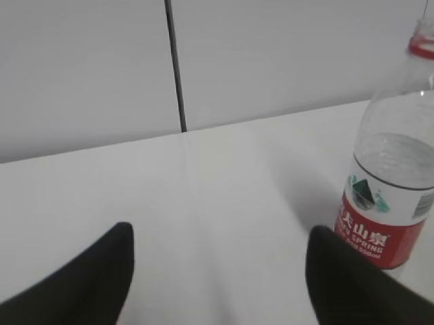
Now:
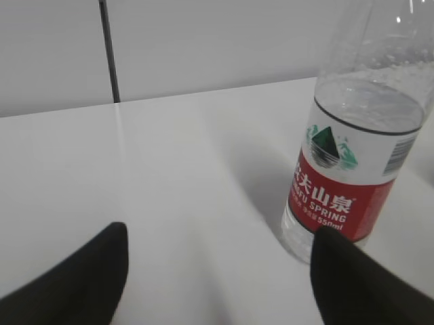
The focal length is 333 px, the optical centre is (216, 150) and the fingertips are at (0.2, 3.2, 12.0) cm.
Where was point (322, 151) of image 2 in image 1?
[360, 197]
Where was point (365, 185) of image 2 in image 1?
[397, 226]
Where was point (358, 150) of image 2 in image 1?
[389, 200]
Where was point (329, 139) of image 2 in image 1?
[366, 189]
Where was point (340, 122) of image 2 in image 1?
[374, 178]
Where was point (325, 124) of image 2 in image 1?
[362, 177]
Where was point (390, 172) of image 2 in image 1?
[419, 216]
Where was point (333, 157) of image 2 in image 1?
[369, 202]
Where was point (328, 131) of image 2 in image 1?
[365, 182]
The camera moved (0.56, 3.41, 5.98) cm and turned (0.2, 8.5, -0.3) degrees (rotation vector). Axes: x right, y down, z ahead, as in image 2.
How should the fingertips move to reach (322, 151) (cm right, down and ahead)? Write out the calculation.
In image 1: (360, 197)
Lens distortion: small
Without the rotation = (360, 197) rotated by (-0.2, -8.5, 0.3) degrees = (304, 196)
Shift in y = 196 - 151 = 45 px
Pixels from centre = 196 - 150 = 46 px
Depth = (focal length * move down - pixels from centre * move ahead) / shift = (333 * 3.41 - 46 * 5.98) / 45 = (1135.53 - 275.08) / 45 = 860.45 / 45 = 19.1 cm
Right of the camera = (x - centre x) * depth / focal length = (322 - 216) * 19.1 / 333 = 6.1 cm
Down from the camera = (y - centre y) * depth / focal length = (151 - 150) * 19.1 / 333 = 0.1 cm
Offset = (right, down, depth) - fingertips = (6.1, 0.1, 19.1) - (0.2, 3.2, 12.0) = (5.9, -3.1, 7.1) cm
Is that point where the fingertips would close? no
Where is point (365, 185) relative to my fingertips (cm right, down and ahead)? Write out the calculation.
In image 1: (397, 226)
Lens distortion: small
Without the rotation = (397, 226) rotated by (-0.2, -8.5, 0.3) degrees = (337, 223)
Shift in y = 223 - 185 = 38 px
Pixels from centre = 223 - 150 = 73 px
Depth = (focal length * move down - pixels from centre * move ahead) / shift = (333 * 3.41 - 73 * 5.98) / 38 = (1135.53 - 436.54) / 38 = 698.99 / 38 = 18.4 cm
Right of the camera = (x - centre x) * depth / focal length = (365 - 216) * 18.4 / 333 = 8.2 cm
Down from the camera = (y - centre y) * depth / focal length = (185 - 150) * 18.4 / 333 = 1.9 cm
Offset = (right, down, depth) - fingertips = (8.2, 1.9, 18.4) - (0.2, 3.2, 12.0) = (8.0, -1.3, 6.4) cm
Is that point where the fingertips would close? no
